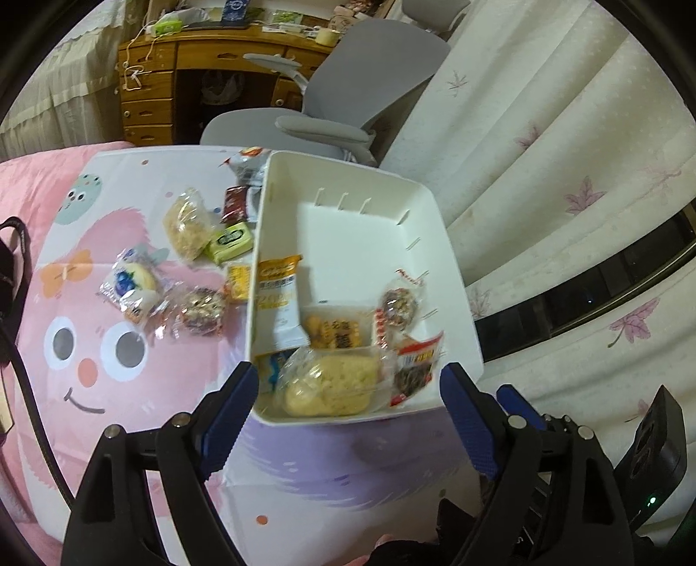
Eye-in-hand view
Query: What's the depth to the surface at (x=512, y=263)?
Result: 30.1 centimetres
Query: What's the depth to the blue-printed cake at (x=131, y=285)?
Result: 22.1 centimetres
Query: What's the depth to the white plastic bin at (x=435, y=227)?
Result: 36.8 centimetres
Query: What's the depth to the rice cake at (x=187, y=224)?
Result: 27.0 centimetres
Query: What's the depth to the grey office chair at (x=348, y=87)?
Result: 64.3 centimetres
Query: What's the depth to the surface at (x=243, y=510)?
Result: 19.9 centimetres
